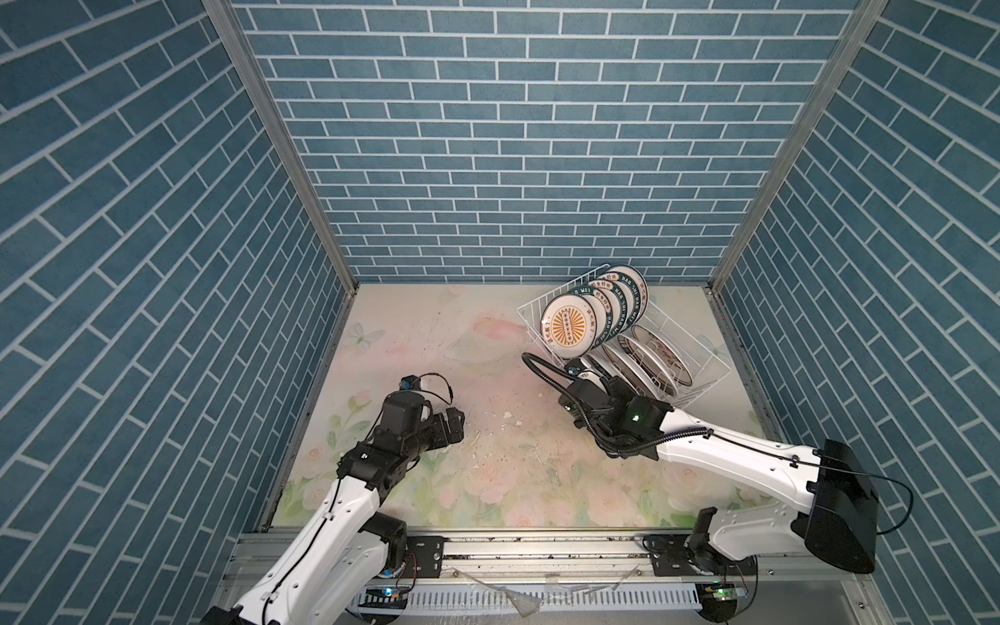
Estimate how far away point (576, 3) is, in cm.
71.4
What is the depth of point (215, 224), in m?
0.71
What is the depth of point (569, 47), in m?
0.77
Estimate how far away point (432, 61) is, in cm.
78.7
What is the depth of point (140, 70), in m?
0.56
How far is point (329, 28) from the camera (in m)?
0.74
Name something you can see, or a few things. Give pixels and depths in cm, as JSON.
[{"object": "orange sunburst small plate", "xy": [569, 324], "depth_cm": 103.5}, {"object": "white vent grille strip", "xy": [666, 597], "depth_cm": 71.5}, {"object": "red rim small plate", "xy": [644, 298], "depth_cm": 102.9}, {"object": "clear plastic piece", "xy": [523, 604], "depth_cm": 70.0}, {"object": "aluminium base rail", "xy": [420, 554], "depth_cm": 74.7}]
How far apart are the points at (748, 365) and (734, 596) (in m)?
0.61
